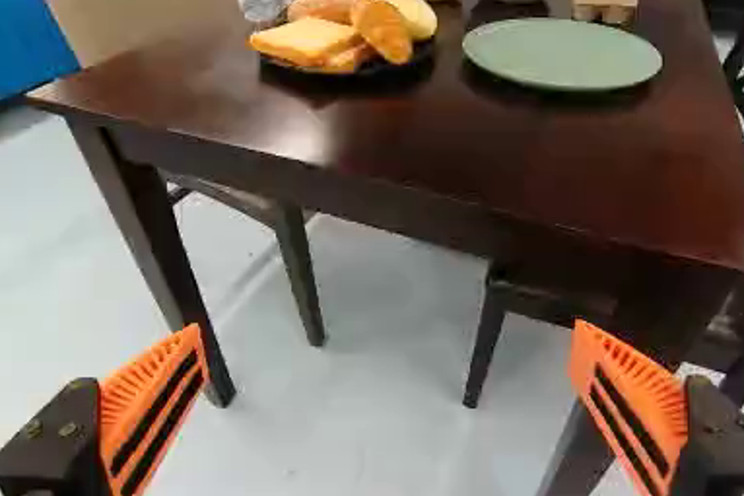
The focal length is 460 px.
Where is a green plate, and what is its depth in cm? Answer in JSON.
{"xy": [560, 55], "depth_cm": 63.2}
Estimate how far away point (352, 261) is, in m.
1.304
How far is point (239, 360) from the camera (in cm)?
107.3
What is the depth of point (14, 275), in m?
1.288
